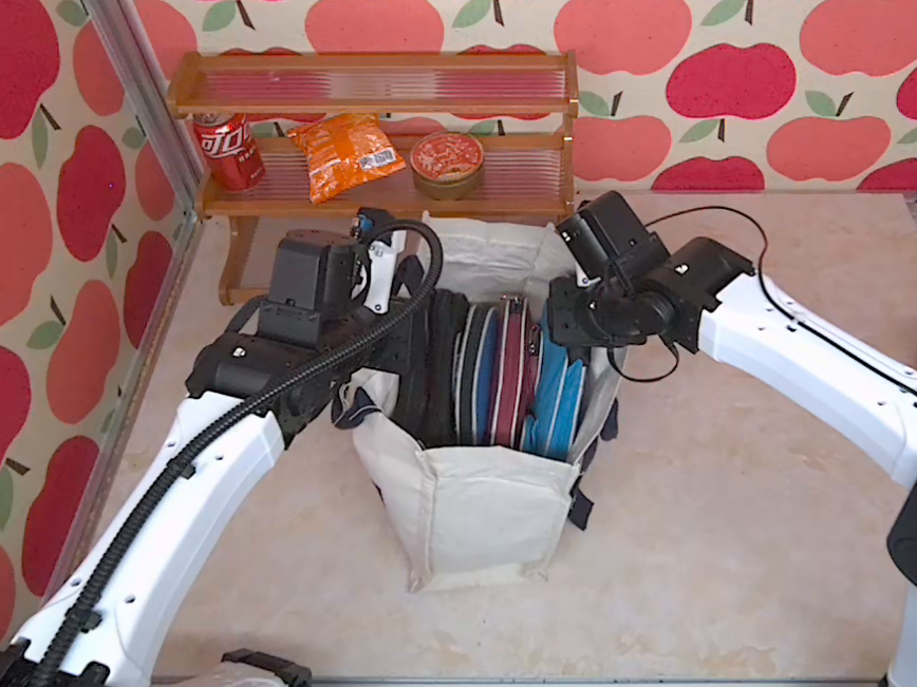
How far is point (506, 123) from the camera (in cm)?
117.8
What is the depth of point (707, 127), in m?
1.185
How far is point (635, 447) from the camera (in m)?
0.953
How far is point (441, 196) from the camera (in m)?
1.015
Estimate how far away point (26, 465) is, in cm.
85.3
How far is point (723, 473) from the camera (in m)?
0.936
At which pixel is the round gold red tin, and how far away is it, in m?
(443, 165), 1.006 m
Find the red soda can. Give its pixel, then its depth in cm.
(228, 149), 96.1 cm
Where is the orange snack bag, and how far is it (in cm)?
(344, 152), 100.6 cm
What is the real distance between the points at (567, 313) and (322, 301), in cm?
25.6
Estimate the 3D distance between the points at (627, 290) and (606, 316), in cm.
4.5
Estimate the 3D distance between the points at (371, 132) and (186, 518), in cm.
64.7
